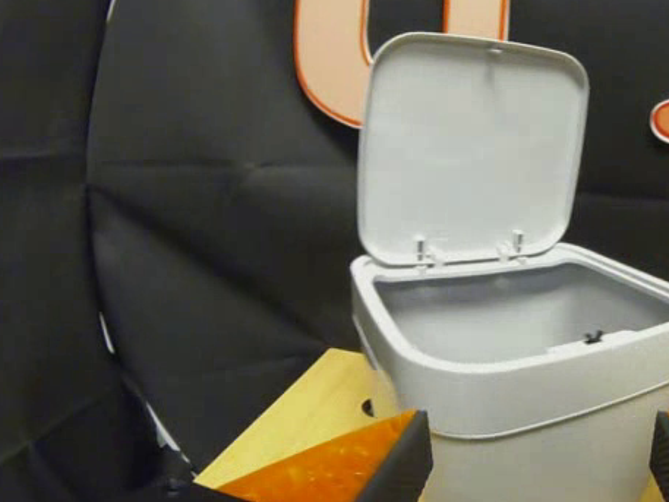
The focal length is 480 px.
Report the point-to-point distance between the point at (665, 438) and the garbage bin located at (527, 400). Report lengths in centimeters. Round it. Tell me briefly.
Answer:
approx 13 cm
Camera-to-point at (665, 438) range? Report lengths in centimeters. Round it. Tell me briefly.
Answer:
11 cm.
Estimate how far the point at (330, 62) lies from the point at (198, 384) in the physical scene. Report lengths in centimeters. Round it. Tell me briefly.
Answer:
Roughly 72 cm.
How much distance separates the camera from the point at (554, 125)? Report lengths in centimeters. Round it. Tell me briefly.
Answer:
41 cm.
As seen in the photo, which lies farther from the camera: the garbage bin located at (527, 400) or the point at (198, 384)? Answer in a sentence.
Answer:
The point at (198, 384) is deeper.
